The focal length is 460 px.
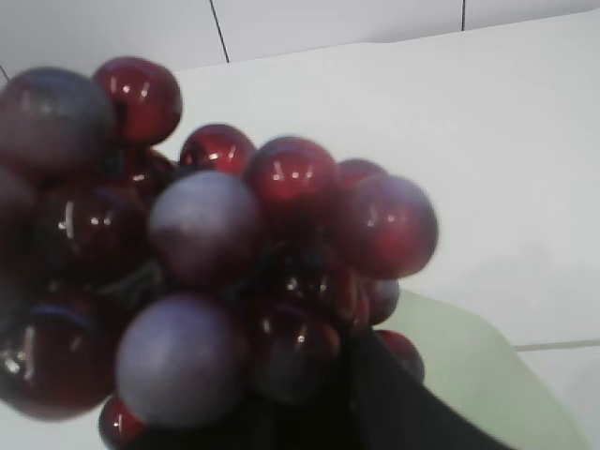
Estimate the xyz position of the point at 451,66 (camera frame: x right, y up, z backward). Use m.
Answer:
(0.218, 0.207, -0.668)

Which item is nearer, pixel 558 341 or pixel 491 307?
pixel 558 341

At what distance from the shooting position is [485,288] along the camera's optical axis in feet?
1.205

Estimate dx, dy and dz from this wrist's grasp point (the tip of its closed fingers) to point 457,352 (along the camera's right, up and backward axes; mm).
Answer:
(94, -52, -165)

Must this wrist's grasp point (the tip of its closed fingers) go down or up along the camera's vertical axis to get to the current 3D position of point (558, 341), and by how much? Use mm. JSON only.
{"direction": "down", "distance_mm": 56}

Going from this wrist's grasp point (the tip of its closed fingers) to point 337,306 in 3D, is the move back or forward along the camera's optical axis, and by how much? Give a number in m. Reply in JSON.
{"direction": "back", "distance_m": 0.032}

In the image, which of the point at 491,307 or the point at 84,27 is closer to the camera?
the point at 491,307

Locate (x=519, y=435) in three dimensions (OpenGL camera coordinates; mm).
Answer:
(115, -118, -243)

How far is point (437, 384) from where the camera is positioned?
275 millimetres

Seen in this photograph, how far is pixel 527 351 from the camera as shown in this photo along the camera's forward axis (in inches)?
12.65

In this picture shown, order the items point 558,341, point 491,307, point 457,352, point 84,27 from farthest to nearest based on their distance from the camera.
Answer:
point 84,27
point 491,307
point 558,341
point 457,352

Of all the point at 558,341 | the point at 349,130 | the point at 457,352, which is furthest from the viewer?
the point at 349,130

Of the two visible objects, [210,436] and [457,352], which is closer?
[210,436]

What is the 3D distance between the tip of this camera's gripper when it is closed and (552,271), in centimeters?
31.7

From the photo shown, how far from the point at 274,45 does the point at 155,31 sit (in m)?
0.204

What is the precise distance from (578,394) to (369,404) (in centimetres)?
28.9

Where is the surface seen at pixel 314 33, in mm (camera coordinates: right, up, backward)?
(24, 299, -785)

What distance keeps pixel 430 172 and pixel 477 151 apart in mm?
61

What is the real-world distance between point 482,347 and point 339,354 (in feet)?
0.749

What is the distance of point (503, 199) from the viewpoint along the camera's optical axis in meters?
0.440

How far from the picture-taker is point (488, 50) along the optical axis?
68.5cm

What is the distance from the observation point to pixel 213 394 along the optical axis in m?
0.067

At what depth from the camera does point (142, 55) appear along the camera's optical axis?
82.2cm

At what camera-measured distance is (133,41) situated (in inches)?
31.71

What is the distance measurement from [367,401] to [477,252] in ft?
1.156

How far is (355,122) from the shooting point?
600 mm

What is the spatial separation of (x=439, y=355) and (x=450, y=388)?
2.1cm
